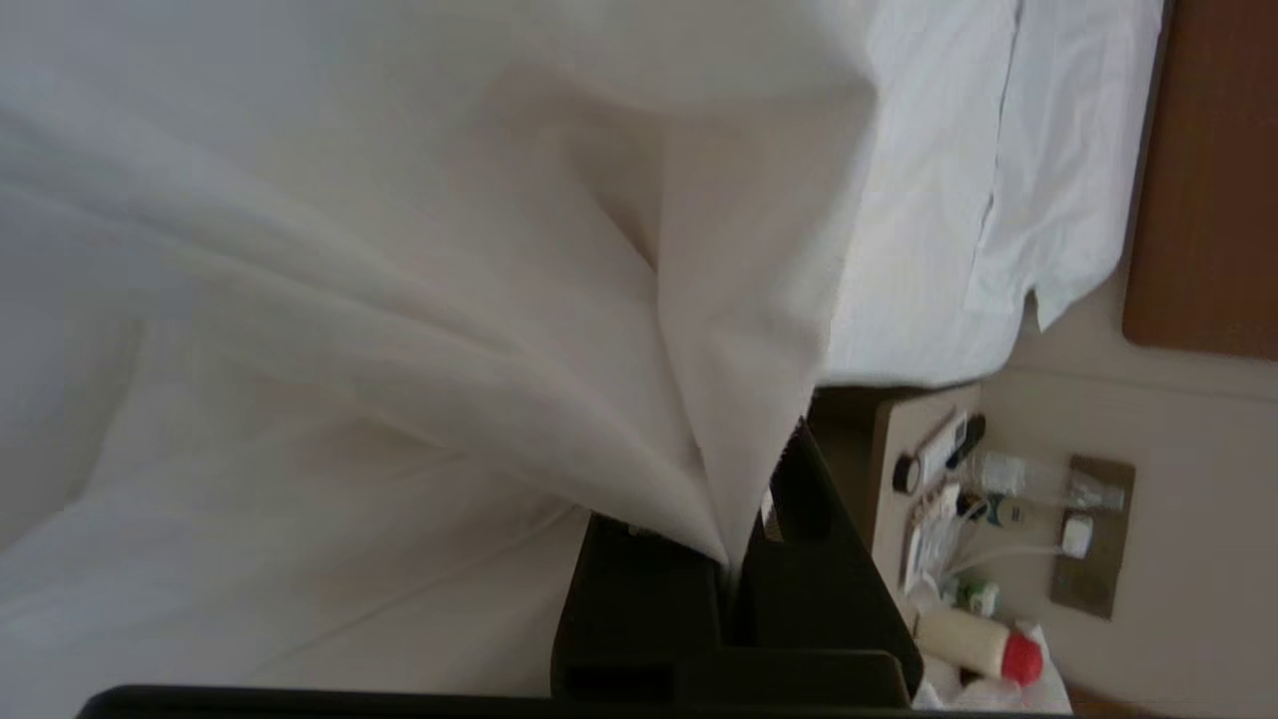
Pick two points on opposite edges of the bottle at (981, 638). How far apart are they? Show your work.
True size: about 7.8 cm
Endpoints: (971, 669), (988, 620)
Size in the image = sqrt((988 - 971)^2 + (669 - 620)^2) = 52 px
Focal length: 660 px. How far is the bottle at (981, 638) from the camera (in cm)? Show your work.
Distance from the camera = focal length * true size / size in the image = 660 * 7.8 / 52 = 99.0 cm
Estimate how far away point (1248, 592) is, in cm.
92.8
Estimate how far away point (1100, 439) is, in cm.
104.1
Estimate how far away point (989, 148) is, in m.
0.712
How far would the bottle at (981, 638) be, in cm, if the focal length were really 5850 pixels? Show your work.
Distance from the camera = focal length * true size / size in the image = 5850 * 7.8 / 52 = 877.5 cm
